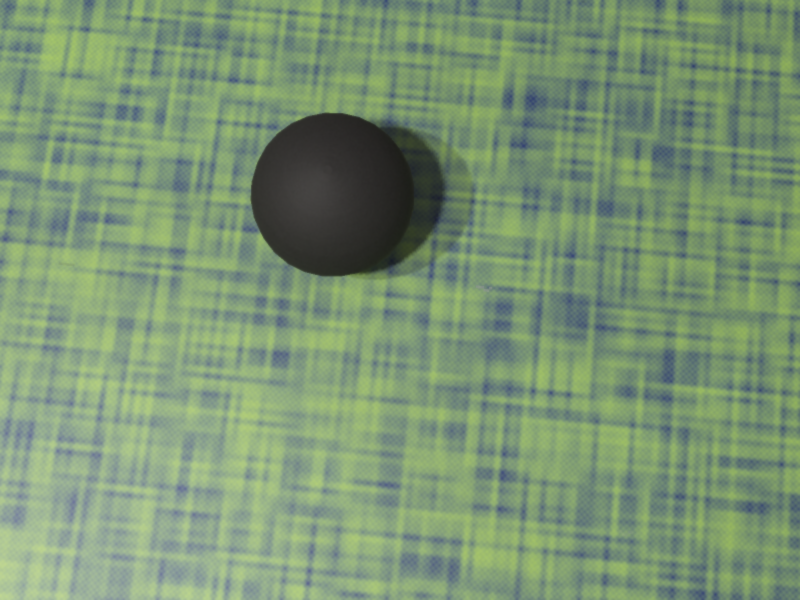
If you measured straight from the ball located at (x=332, y=194) to point (x=327, y=262) with a ruler, what would you get? Measure in cm. Number only. Answer: 1.7
Depth order question: does point (x=218, y=186) come after the ball located at (x=332, y=194) going away from the camera? True or false? Answer: True
Work out how far point (x=158, y=560) is from point (x=332, y=423). Measure in cm. Number only. Answer: 5.2
At what distance from the camera does point (x=174, y=490) appear? Measure in cm. Number only. Answer: 25.5
how far is it point (x=361, y=151) to point (x=327, y=197)
Measure in cm. Number only. Answer: 1.3
How far away from the viewer does point (x=332, y=423) sit? Measure in cm. Number only. Answer: 25.8
What's the length of the vector from point (x=174, y=490) to point (x=218, y=186)? Measure in cm. Number only. Answer: 7.6
Find the distance between point (x=327, y=197) and the camera. Measure in cm. Number only. Answer: 23.0
